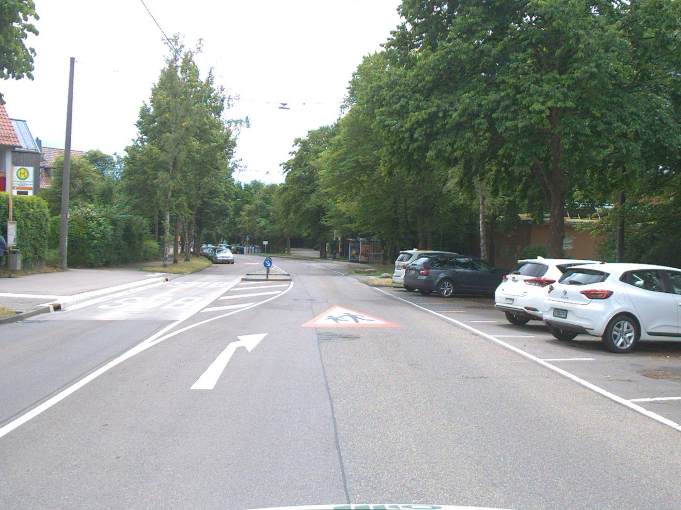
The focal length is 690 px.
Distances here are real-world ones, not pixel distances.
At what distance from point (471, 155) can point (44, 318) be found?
15.3 m

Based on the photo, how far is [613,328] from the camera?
441 inches

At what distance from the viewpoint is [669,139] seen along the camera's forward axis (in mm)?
20607

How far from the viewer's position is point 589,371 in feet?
30.6

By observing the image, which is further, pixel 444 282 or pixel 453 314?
pixel 444 282

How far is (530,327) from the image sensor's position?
1467cm

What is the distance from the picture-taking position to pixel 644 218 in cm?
3362

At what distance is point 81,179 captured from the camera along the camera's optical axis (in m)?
38.2

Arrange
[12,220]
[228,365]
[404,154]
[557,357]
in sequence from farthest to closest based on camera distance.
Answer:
[12,220] → [404,154] → [557,357] → [228,365]

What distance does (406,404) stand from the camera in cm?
698

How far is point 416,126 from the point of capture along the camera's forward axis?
2151 cm

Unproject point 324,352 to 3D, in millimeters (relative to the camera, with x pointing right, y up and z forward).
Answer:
(-244, -1434, 10571)

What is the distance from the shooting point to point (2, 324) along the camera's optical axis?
44.0 ft

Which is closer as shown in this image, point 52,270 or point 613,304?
point 613,304

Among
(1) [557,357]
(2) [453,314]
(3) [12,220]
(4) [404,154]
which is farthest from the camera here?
(3) [12,220]

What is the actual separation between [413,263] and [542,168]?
18.7 feet

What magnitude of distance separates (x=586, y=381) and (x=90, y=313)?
39.0 feet

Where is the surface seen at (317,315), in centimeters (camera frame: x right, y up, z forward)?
(-52, -135, 1597)

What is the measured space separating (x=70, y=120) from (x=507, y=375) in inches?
1086

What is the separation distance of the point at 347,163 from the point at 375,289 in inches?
723

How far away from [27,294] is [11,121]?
116 feet

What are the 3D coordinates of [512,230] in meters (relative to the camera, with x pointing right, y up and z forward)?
(11.73, 1.61, 46.78)

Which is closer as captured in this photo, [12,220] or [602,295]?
[602,295]
